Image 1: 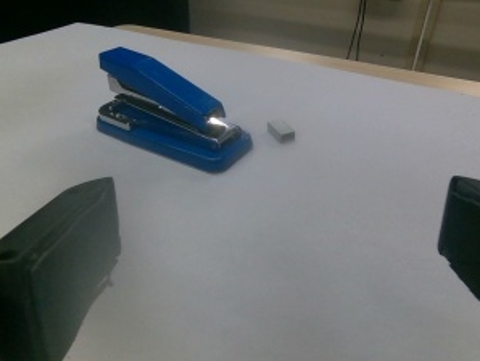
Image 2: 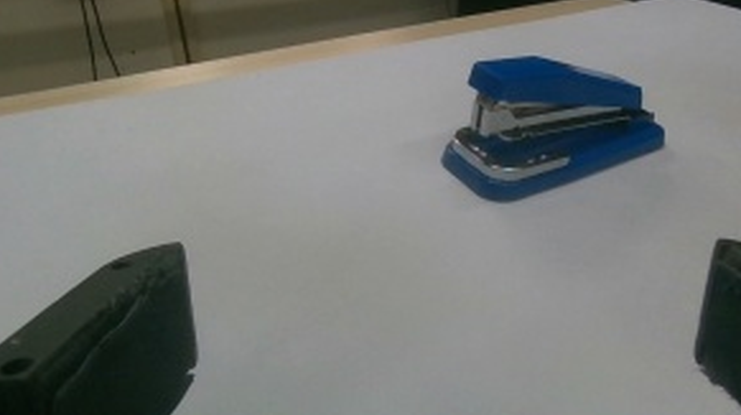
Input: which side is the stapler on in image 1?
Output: left
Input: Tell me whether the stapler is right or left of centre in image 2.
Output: right
